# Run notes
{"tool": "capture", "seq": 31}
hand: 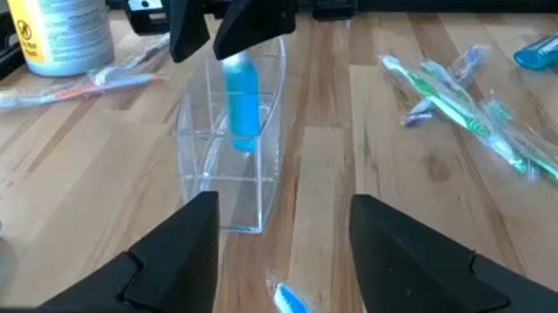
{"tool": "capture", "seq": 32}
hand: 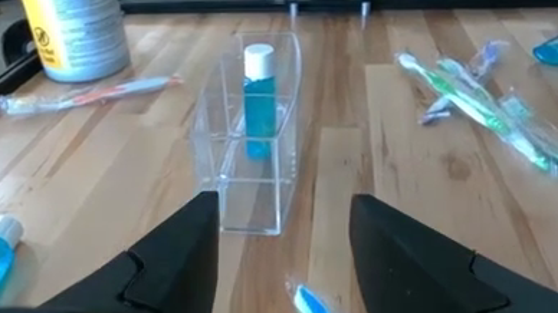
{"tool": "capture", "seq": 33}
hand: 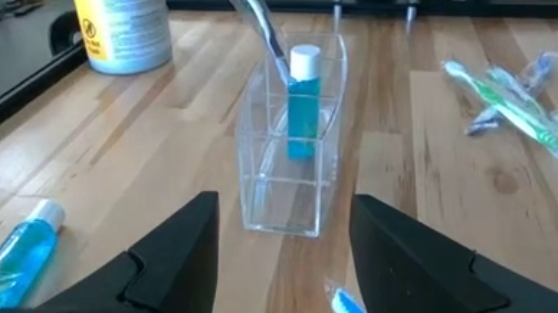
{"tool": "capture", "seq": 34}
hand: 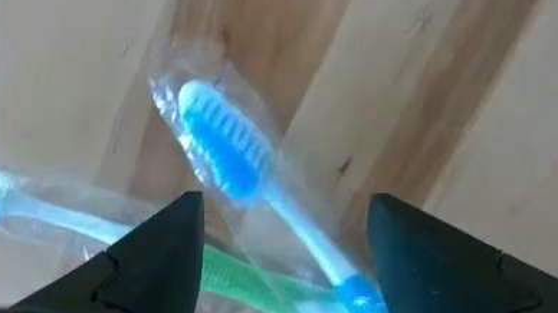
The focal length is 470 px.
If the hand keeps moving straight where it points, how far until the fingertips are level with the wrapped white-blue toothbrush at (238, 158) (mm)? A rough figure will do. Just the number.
19

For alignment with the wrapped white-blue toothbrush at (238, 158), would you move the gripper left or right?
left

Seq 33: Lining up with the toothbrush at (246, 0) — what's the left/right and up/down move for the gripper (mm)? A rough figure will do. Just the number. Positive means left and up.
+8, +36

